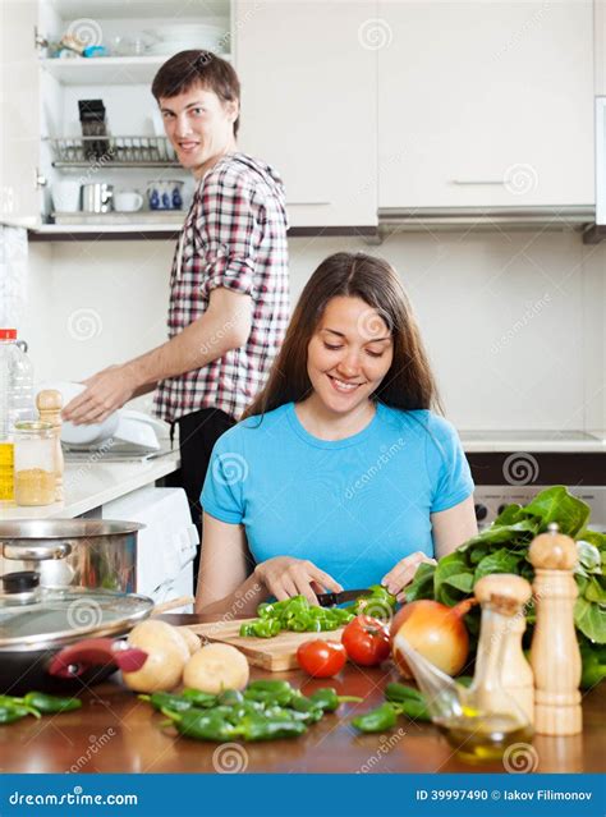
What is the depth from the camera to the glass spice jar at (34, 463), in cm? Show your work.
Edge pixels: (36, 421), (36, 507)
Real size across the line of sight ≈ 15.7 cm
Size in pixels = 507 - 421 = 86 px
Focal length ≈ 1130 px
Distance = focal length * real size / size in pixels = 1130 * 15.7 / 86 = 206.3 cm
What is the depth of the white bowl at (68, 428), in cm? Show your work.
Edge pixels: (36, 390), (115, 433)
Real size across the line of sight ≈ 22.3 cm
Size in pixels = sqrt((115 - 36)^2 + (433 - 390)^2) = 90 px
Distance = focal length * real size / size in pixels = 1130 * 22.3 / 90 = 280.0 cm
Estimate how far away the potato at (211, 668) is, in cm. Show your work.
Edge pixels: (183, 670), (250, 670)
Real size across the line of sight ≈ 6.0 cm
Size in pixels = 250 - 183 = 67 px
Distance = focal length * real size / size in pixels = 1130 * 6.0 / 67 = 101.2 cm
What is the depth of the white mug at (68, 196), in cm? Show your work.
Edge pixels: (66, 178), (66, 214)
Real size across the line of sight ≈ 10.7 cm
Size in pixels = 214 - 178 = 36 px
Distance = focal length * real size / size in pixels = 1130 * 10.7 / 36 = 335.9 cm
